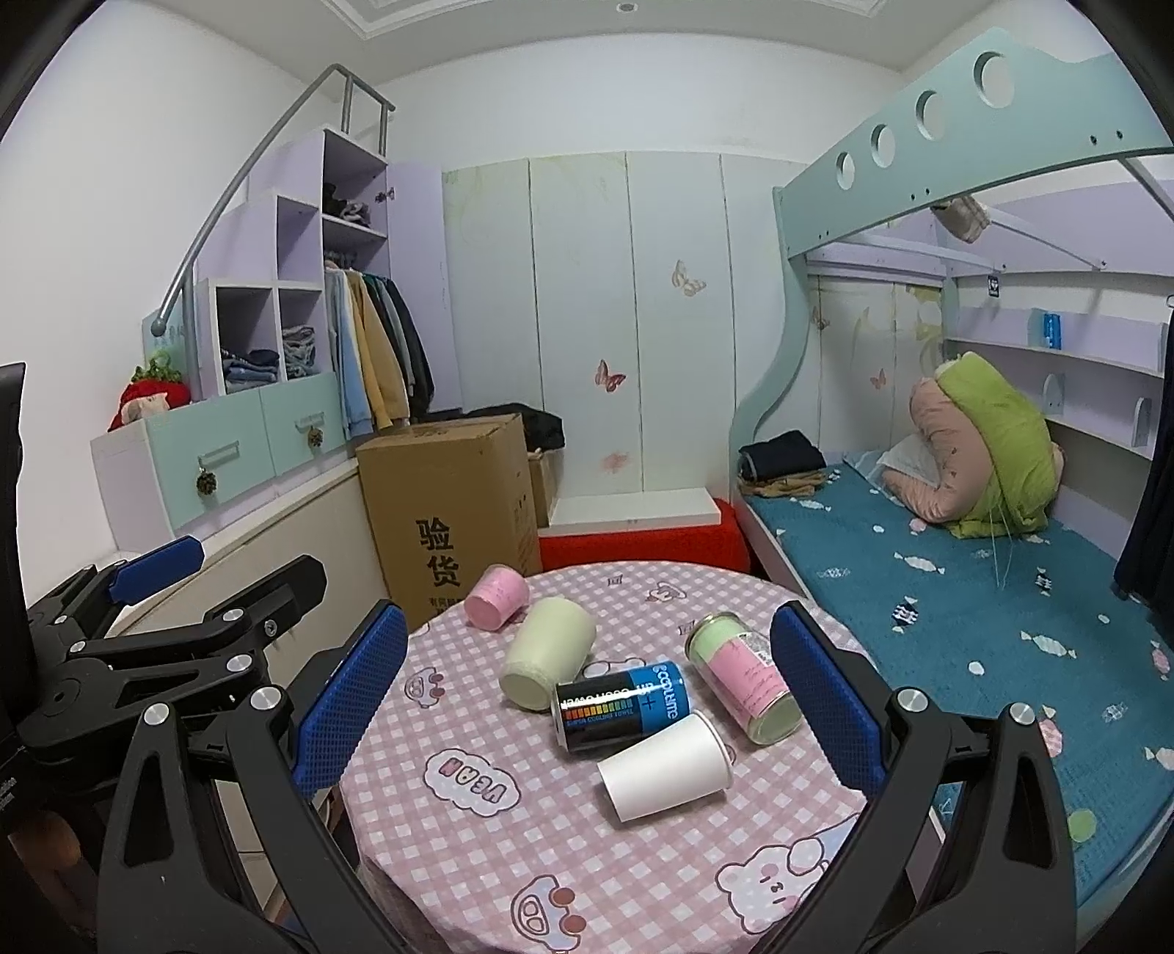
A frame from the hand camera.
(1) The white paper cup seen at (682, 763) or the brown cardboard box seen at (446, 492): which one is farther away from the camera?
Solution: The brown cardboard box, it's more distant.
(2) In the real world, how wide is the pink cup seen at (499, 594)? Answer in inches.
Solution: Approximately 2.4 inches.
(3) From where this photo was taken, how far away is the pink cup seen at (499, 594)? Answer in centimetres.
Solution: About 54.6 centimetres.
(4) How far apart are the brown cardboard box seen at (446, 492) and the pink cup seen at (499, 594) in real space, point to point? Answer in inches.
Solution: I'd say 28.1 inches.
